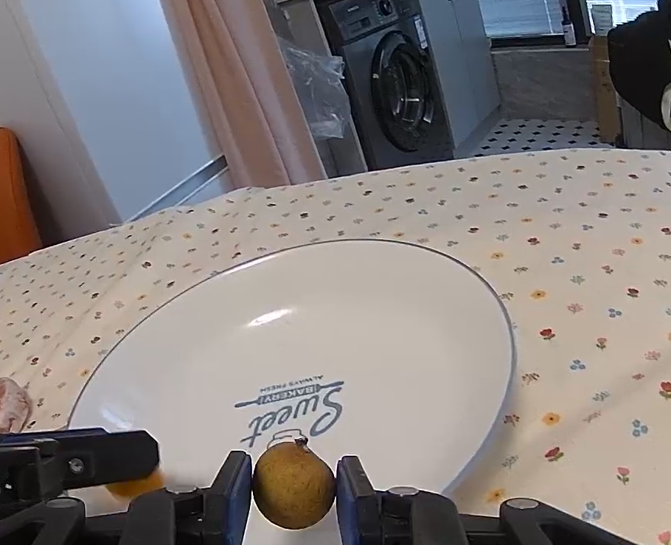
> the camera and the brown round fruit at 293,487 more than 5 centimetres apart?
Yes
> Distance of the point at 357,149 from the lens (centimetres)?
165.4
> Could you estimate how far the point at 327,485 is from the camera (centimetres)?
12.2
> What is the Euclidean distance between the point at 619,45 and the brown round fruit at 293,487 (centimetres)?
110.2
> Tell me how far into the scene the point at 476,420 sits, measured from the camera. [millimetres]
185
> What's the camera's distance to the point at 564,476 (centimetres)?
17.7
